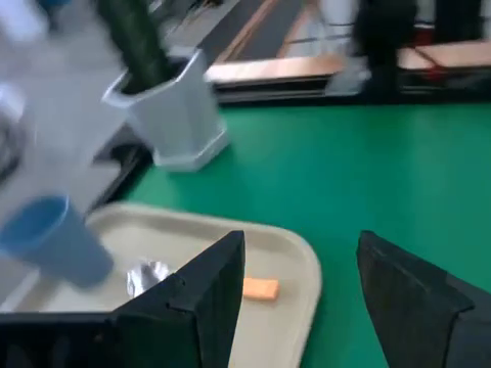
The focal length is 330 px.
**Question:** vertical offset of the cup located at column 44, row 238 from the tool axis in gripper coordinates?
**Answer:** 10.8 centimeters down

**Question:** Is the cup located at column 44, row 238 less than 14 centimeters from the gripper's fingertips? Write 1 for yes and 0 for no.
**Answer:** 0

